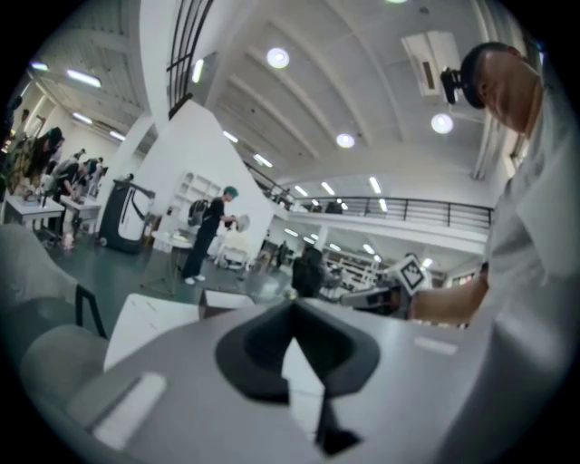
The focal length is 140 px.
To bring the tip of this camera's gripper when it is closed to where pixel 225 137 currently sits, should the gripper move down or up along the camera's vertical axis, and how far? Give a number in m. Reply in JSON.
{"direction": "up", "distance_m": 2.616}

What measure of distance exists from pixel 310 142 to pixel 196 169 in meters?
5.46

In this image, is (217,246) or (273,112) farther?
(273,112)

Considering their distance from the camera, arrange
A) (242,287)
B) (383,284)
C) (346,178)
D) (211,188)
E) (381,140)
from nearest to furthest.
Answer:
(383,284), (242,287), (211,188), (381,140), (346,178)

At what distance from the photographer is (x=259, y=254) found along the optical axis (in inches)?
177.12

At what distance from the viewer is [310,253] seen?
151.3cm

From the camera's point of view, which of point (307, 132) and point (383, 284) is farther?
point (307, 132)

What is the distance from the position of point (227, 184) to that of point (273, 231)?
13.502 feet

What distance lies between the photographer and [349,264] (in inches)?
301.61

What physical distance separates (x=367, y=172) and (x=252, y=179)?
13.761 ft

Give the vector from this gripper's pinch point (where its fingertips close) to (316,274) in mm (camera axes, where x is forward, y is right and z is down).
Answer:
(1284, 263, 402)

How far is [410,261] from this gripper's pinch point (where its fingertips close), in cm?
27.7

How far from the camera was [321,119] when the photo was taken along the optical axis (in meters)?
4.43

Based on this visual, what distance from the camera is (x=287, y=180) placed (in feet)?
25.84

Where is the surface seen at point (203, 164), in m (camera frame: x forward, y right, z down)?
(2.824, -2.158, -1.649)

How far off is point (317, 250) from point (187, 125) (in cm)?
407.9

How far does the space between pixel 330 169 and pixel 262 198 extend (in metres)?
3.66

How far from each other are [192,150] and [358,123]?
17.316 ft

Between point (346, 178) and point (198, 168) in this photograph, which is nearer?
point (198, 168)

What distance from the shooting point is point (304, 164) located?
23.605ft

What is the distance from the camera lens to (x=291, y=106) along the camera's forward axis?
4.38 meters

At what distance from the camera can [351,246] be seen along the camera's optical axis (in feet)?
23.59

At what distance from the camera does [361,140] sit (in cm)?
478.3

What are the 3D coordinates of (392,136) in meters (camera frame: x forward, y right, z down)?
(3.805, 3.833, -3.586)

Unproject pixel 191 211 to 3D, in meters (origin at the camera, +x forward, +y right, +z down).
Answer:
(1.729, -1.455, -0.288)

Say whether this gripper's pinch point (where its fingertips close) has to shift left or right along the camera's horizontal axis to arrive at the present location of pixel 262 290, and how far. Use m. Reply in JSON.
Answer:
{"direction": "left", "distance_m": 0.629}

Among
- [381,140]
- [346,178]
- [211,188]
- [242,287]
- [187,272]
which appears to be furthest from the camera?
[346,178]
